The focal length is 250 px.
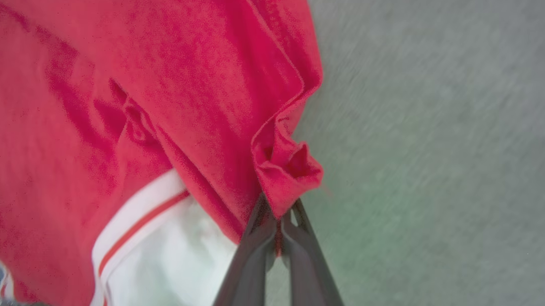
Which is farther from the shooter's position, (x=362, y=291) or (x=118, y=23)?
(x=362, y=291)

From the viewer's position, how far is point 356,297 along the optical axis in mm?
155

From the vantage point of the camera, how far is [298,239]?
3.11 inches

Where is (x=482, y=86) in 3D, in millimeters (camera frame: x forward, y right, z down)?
(124, 107, -34)

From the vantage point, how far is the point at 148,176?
5.13 inches

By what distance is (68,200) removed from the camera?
0.480ft

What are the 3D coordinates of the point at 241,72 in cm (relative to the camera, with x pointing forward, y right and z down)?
(12.1, -1.5, -4.0)

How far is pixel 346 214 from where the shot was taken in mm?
142

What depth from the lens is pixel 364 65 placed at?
0.411 ft

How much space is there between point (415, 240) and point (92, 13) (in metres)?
0.209

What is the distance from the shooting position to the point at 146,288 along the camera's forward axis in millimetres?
136

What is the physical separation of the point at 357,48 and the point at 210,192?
10.2 centimetres

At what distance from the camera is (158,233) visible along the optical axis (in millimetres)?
128

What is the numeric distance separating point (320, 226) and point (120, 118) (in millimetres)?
129

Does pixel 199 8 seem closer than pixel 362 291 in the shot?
Yes

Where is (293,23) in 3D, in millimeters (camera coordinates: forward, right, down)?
(117, 10, -61)

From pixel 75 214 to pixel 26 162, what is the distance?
47 mm

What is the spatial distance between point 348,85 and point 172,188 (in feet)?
0.344

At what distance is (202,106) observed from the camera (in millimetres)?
123
